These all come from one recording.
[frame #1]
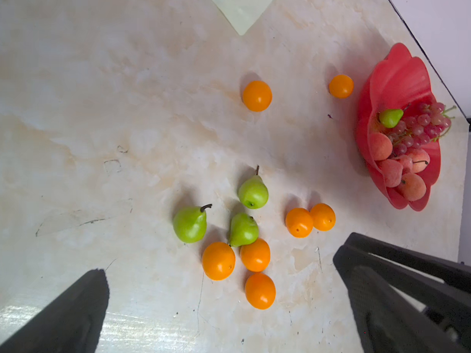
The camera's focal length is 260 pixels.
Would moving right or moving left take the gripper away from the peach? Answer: left
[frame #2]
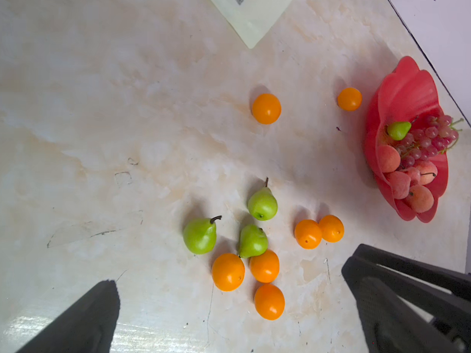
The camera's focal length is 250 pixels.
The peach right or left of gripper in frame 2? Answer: right
